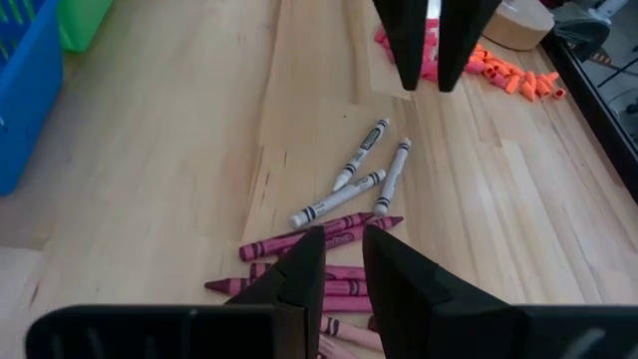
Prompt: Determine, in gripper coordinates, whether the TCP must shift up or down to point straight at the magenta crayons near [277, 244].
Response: down

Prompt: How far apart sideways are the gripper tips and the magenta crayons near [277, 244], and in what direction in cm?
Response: 3.3 left

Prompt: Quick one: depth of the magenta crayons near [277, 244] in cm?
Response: 18.3

